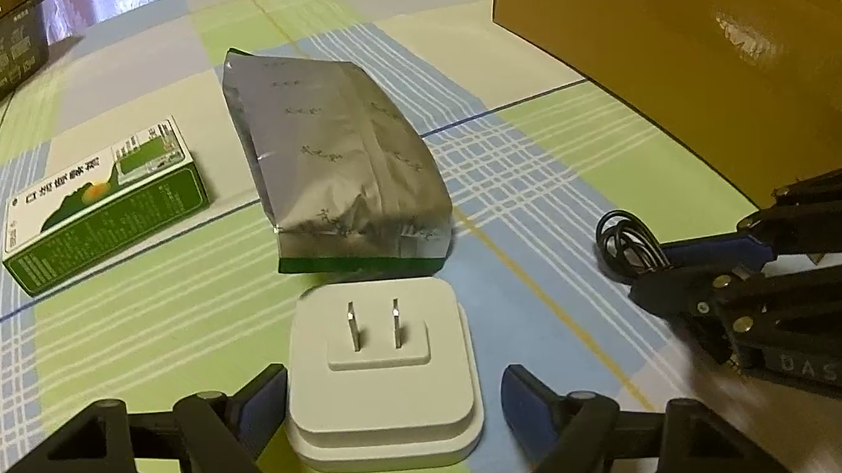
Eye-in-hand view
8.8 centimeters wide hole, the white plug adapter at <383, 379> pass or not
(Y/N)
Y
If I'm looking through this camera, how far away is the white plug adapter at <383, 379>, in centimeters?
13.6 centimeters
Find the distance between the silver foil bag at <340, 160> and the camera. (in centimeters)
17.6 centimeters
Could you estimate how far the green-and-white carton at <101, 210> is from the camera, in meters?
0.189 meters
